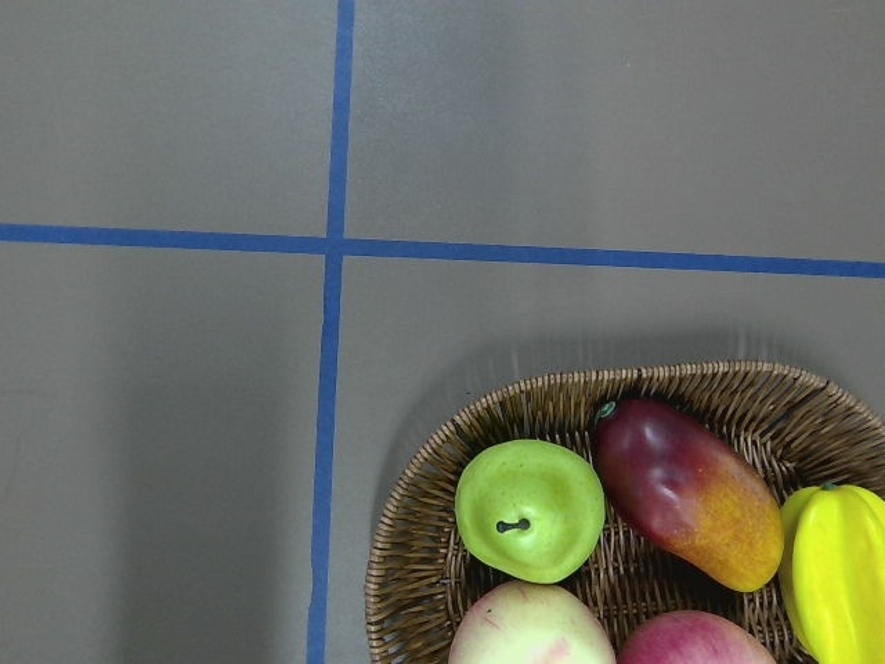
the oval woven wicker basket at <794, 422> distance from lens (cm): 35.6
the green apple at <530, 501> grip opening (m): 0.073
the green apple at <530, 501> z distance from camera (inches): 11.8
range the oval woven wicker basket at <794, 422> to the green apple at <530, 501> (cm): 16.7
